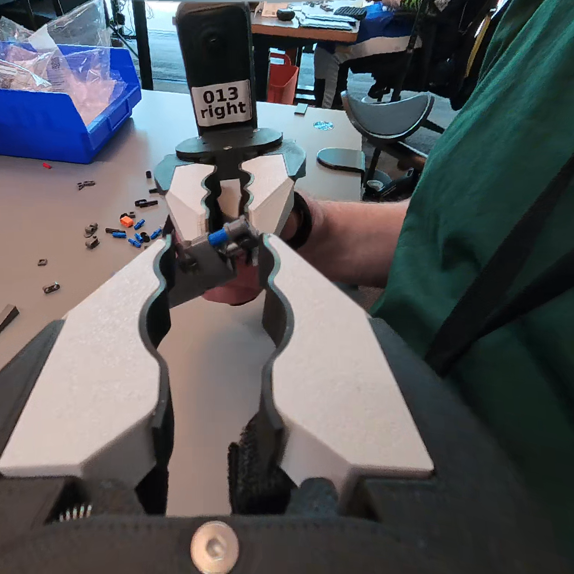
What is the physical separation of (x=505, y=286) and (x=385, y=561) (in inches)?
7.56

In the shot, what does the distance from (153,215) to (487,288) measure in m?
0.360

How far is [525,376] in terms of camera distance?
19.4 centimetres

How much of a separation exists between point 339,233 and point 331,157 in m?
0.281

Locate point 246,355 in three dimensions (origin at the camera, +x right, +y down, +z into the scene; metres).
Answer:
(-0.038, 0.058, 0.329)

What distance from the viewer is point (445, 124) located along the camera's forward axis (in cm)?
231.9

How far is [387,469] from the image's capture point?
0.218 ft

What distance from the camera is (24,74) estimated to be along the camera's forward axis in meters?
0.438

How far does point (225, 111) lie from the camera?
0.268m

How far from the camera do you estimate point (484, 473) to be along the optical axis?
0.069 meters

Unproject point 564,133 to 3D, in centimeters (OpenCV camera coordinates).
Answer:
(13.1, -7.5, 21.6)

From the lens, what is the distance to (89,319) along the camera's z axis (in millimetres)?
86

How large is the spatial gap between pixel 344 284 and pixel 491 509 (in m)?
0.356

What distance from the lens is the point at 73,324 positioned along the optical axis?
0.276ft

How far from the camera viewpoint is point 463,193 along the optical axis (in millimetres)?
265

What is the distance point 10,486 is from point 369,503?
5.5 cm

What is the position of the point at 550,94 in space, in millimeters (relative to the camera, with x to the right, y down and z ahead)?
(131, -100, 227)

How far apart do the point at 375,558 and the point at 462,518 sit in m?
0.017
